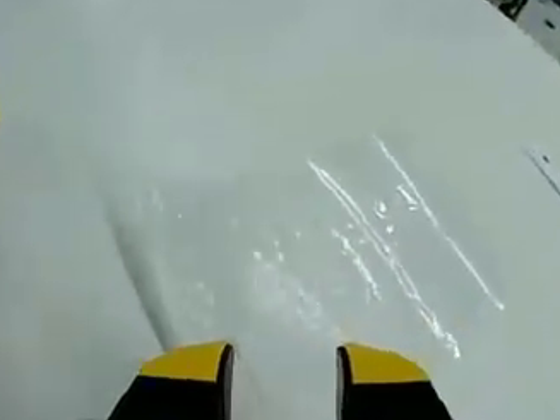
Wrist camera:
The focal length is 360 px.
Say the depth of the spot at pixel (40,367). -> Approximately 133 millimetres.
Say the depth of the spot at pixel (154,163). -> Approximately 213 millimetres.
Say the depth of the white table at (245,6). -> Approximately 354 millimetres.
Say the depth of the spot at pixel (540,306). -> Approximately 230 millimetres.
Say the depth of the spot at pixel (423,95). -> Approximately 344 millimetres.
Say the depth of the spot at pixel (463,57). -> Approximately 445 millimetres.
